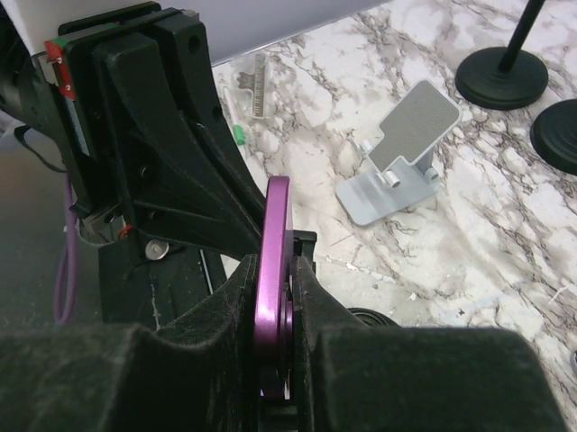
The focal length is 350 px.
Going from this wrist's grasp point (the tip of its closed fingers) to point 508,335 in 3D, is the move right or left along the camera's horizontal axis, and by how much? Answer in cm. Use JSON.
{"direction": "right", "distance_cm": 2.7}

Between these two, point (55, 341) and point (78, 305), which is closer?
point (55, 341)

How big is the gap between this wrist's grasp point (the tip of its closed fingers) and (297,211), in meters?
0.283

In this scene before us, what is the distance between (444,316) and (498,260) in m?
0.084

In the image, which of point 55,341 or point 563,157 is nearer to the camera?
point 55,341

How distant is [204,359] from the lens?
4.4cm

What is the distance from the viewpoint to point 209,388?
0.176 feet

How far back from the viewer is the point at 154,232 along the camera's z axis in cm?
19.1

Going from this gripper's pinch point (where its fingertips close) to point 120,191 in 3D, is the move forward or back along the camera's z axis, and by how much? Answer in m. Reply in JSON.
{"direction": "forward", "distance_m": 0.024}

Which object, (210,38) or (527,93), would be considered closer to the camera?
(527,93)

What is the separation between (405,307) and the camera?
0.353 m

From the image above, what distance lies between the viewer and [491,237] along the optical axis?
37.4 centimetres

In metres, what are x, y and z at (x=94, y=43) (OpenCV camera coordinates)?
(-0.070, -0.063, 0.124)

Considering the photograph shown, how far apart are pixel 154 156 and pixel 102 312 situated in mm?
314

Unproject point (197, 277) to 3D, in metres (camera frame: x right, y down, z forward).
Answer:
(-0.108, 0.068, 0.408)

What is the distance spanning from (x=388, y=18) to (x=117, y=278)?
0.581m

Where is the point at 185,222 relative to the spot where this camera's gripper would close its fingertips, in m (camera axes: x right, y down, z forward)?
(-0.052, -0.017, 0.043)

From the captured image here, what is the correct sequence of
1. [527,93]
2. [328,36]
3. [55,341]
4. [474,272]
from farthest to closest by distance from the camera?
[328,36] > [527,93] > [474,272] > [55,341]

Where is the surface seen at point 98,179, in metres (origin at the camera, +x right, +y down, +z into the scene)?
(-0.093, -0.019, 0.170)

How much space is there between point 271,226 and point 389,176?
266 mm

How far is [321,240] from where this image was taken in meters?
0.406

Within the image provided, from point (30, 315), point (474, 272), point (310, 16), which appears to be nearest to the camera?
point (474, 272)

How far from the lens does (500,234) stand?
0.374 metres

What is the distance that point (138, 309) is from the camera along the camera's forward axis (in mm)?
398

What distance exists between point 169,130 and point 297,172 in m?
0.319

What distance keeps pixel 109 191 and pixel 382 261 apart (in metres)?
0.285

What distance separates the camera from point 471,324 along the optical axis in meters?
0.335
